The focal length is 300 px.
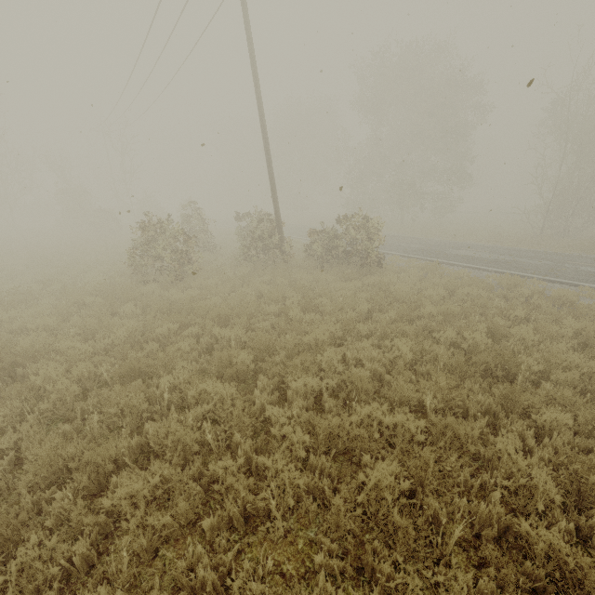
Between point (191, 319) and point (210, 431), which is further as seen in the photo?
point (191, 319)

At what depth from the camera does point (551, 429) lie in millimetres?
4719

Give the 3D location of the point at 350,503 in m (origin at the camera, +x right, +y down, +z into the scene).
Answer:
(0.60, 2.31, 3.34)

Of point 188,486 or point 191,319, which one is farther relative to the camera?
point 191,319

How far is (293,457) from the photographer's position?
4.13 m

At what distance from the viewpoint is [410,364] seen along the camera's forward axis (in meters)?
6.61

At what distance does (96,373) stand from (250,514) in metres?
4.61

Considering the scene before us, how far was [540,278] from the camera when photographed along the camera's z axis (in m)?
12.2

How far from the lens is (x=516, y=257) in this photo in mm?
15500

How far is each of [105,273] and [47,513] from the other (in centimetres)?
1239

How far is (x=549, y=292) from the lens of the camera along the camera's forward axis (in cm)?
1090

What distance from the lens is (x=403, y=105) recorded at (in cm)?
2938

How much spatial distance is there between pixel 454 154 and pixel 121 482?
33097 mm

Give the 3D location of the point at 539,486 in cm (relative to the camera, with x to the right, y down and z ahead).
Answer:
(273, 213, 335)

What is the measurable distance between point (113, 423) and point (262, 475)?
2814mm

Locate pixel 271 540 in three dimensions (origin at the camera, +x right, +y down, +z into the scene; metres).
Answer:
(-0.30, 2.74, 3.35)

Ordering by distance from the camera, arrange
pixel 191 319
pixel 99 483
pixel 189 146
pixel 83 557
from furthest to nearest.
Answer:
pixel 189 146 > pixel 191 319 > pixel 99 483 > pixel 83 557

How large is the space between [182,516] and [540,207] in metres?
28.0

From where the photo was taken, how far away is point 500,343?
6.98 m

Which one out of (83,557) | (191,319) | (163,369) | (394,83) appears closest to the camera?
(83,557)

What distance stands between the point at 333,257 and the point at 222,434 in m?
10.7

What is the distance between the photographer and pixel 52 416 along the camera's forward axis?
17.2 ft

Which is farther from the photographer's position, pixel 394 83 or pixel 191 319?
pixel 394 83
